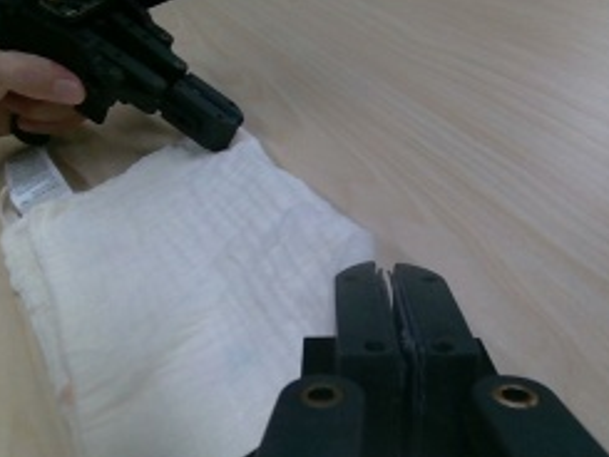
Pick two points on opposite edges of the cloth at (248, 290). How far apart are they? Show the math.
True span ≈ 14.7 cm
Edge pixels: (48, 362), (371, 247)
Span in the image = √((371 − 48)² + (362 − 247)²) = 343 px
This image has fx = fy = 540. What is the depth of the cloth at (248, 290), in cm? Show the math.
Distance from the camera = focal length × true span ÷ span in the image = 540 × 14.7 ÷ 343 = 23.1 cm
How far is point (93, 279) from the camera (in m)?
0.260
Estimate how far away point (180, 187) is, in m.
0.297
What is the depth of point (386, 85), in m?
0.329
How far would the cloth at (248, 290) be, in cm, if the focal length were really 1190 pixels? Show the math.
Distance from the camera = focal length × true span ÷ span in the image = 1190 × 14.7 ÷ 343 = 51.0 cm
